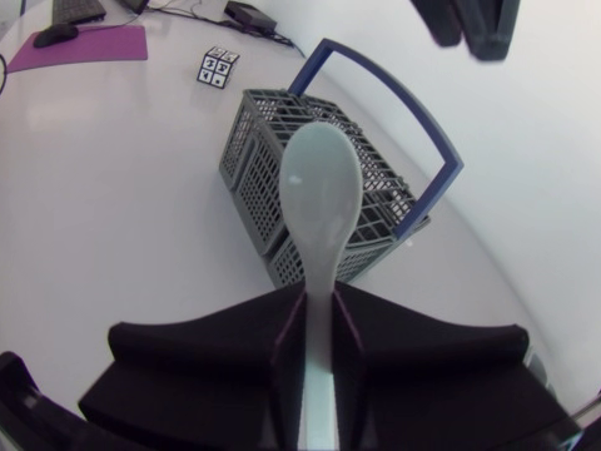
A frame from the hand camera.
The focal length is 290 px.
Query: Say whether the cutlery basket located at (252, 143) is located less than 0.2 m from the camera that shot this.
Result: no
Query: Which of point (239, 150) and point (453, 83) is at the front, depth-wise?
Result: point (239, 150)
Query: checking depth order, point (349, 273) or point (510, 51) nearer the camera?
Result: point (349, 273)
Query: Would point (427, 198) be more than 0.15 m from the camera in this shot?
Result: yes
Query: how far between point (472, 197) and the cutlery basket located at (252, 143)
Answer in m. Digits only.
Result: 0.567
